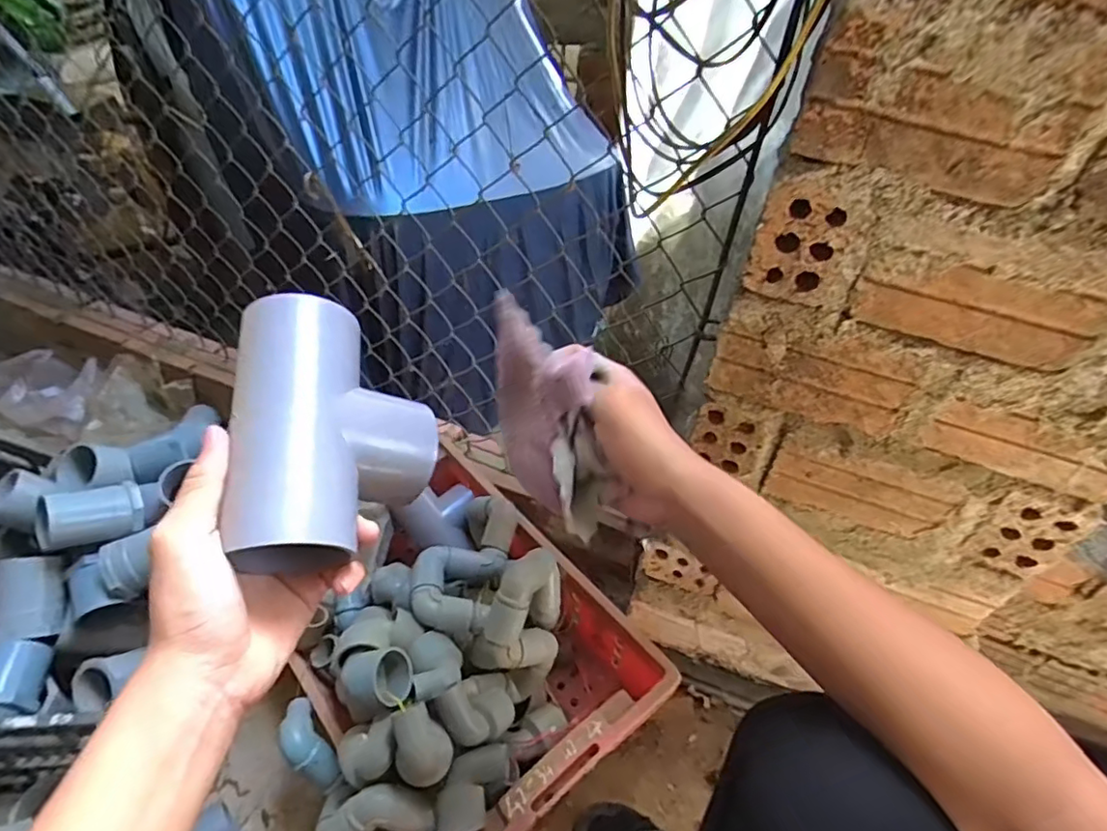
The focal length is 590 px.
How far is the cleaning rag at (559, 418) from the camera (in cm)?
39.7
